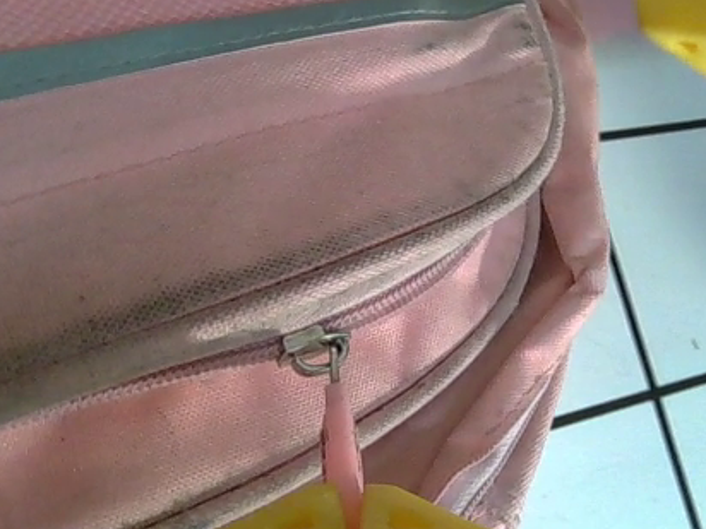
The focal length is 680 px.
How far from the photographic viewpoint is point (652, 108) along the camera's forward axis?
281 mm

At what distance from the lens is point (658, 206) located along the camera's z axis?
0.888ft

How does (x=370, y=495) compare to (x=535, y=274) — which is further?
(x=535, y=274)

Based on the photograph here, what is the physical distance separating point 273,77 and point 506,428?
101mm

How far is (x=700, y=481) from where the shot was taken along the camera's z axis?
0.246 m

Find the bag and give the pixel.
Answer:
(131, 120)

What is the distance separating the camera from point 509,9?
0.163 meters

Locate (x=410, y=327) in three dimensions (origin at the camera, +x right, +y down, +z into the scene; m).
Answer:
(0.013, 0.015, 0.157)

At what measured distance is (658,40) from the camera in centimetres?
17.9

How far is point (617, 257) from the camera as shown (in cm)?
25.9

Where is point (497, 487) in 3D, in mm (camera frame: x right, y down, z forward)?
(39, 60, 181)

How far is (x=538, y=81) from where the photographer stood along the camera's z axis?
0.530 feet

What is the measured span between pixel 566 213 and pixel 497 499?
0.079 metres

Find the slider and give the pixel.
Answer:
(319, 351)

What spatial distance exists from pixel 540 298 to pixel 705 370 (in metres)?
0.118

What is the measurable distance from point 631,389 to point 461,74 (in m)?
0.148

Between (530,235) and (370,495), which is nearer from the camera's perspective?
(370,495)

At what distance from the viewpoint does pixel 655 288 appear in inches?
10.26

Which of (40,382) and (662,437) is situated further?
(662,437)
